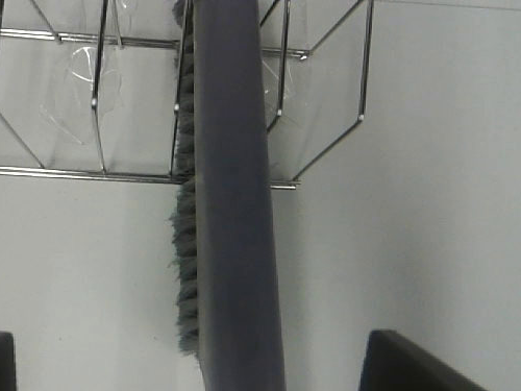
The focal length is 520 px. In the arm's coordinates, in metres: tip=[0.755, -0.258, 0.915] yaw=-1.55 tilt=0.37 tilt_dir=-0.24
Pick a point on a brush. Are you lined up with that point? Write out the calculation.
Brush: at (236, 262)
Spot straight below the gripper: (148, 282)
Offset right in the picture ≈ 0.027 m
Offset up in the picture ≈ 0.020 m
Picture right, in the arm's axes = (cos(yaw), sin(yaw)) = (cos(-1.55), sin(-1.55)) = (0.021, -1.000)
Picture up, in the arm's axes = (-sin(yaw), cos(yaw)) = (1.000, 0.021)
Move = offset right × picture right + offset up × picture up = 0.027 × (0.021, -1.000) + 0.020 × (1.000, 0.021) = (0.021, -0.027) m
New position = tip + move = (0.755, -0.258) + (0.021, -0.027) = (0.776, -0.285) m
Distance to move = √(0.021² + (-0.027)²) = 0.034 m
Lined up (within 0.02 m)? 0.034 ≥ 0.02, so no
